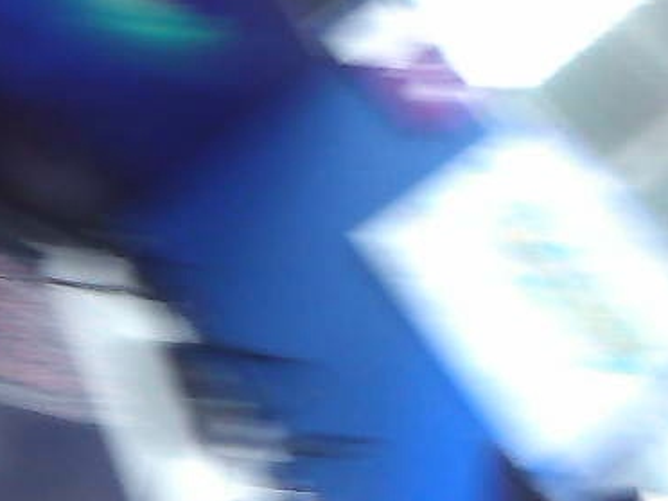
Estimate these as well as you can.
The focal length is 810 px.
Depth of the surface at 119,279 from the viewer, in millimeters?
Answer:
The surface at 119,279 sits about 699 millimeters away.
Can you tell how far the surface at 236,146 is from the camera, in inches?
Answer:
35.7 inches.
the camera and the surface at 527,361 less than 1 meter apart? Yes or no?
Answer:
yes
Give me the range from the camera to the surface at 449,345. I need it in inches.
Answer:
The depth is 31.3 inches.
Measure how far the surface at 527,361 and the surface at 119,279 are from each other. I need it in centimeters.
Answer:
Roughly 38.3 centimeters in a straight line.
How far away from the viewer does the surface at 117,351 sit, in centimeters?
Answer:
Estimated at 60.2 centimeters.
